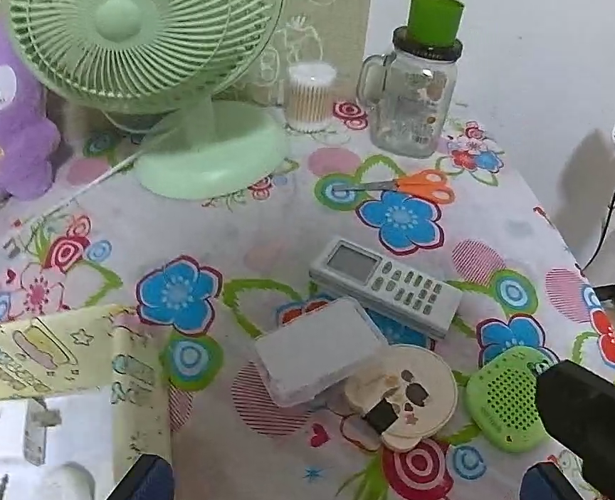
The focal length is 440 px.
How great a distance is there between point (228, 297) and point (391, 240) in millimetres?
155

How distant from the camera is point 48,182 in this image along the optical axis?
0.45 meters

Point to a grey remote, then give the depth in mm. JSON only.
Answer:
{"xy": [386, 285], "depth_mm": 340}

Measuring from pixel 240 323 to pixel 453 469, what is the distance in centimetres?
19.3

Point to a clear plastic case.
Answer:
(319, 356)

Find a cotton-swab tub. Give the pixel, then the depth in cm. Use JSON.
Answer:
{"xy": [312, 96], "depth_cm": 47.7}

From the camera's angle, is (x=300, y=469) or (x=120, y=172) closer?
(x=300, y=469)

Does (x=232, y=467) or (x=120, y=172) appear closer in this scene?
(x=232, y=467)

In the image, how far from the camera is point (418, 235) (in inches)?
15.90

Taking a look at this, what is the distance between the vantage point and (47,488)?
216 millimetres

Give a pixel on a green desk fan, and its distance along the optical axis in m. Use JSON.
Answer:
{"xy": [148, 3], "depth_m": 0.242}

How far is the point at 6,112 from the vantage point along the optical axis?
1.236 feet

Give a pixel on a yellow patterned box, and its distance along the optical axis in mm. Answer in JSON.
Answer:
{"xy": [27, 409], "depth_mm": 246}

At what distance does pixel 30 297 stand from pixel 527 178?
31.56 inches

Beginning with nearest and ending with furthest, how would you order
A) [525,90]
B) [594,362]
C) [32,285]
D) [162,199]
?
[594,362] < [32,285] < [162,199] < [525,90]

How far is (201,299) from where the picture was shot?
34.9 cm

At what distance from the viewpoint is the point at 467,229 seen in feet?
1.36

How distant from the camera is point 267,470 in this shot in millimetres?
260

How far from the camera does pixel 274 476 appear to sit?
257 millimetres

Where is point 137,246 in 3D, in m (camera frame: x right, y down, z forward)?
(-0.160, -0.009, 0.391)

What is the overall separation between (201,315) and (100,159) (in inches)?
10.99

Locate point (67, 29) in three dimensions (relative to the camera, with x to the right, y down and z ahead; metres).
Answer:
(-0.167, -0.163, 0.246)

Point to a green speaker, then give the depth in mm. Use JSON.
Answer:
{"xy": [511, 402], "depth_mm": 285}
